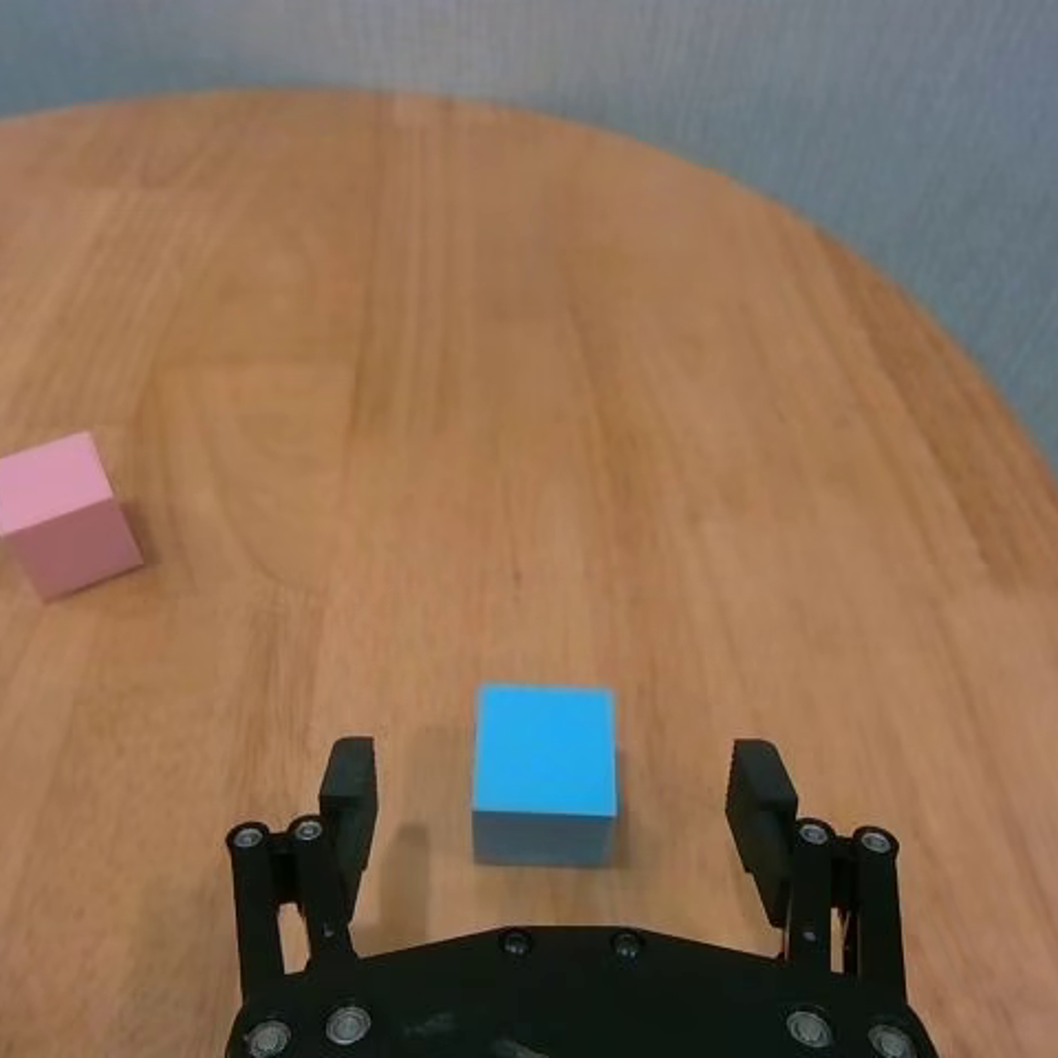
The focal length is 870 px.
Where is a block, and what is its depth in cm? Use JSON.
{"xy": [547, 765], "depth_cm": 18.5}
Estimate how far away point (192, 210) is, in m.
0.395
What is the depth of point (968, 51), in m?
0.404
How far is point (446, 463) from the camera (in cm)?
28.7
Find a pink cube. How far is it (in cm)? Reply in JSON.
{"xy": [58, 516], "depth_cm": 23.2}
